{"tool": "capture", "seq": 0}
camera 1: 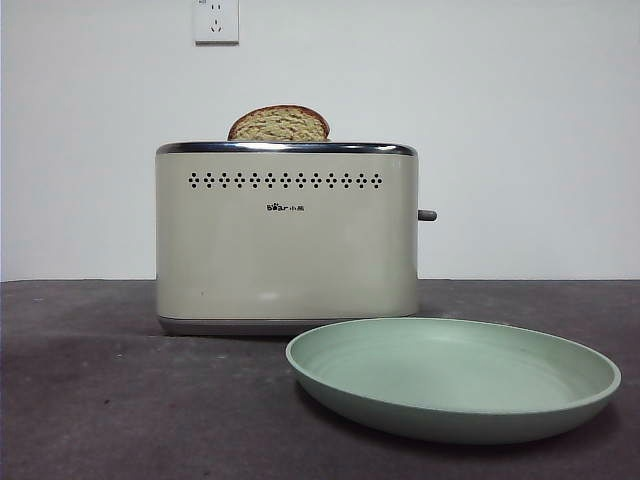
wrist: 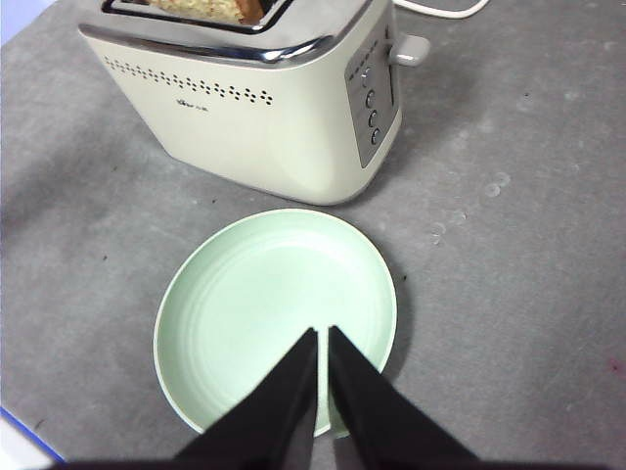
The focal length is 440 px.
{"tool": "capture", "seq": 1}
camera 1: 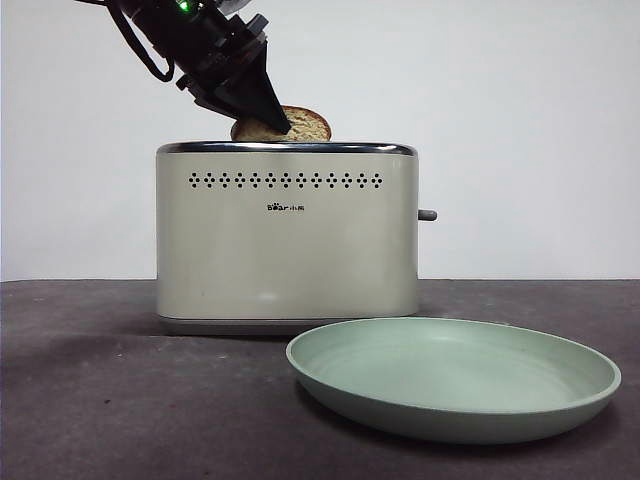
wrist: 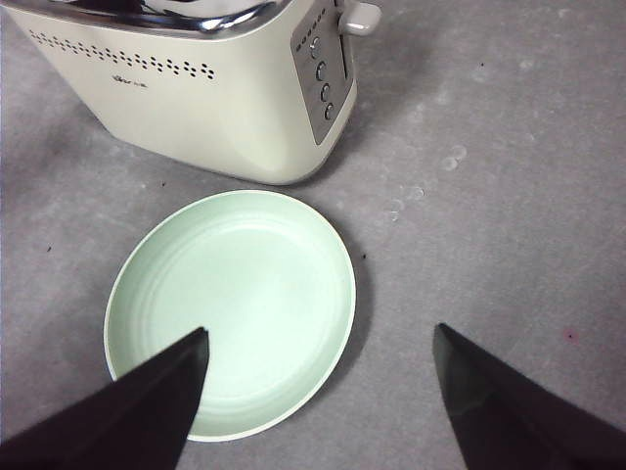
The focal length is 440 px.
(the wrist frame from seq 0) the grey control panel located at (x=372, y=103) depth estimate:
0.352 metres.
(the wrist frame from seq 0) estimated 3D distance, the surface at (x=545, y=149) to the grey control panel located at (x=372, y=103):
0.183 metres.
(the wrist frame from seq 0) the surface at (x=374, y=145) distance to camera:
0.387 metres.
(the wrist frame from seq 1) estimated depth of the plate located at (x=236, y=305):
0.363 metres.
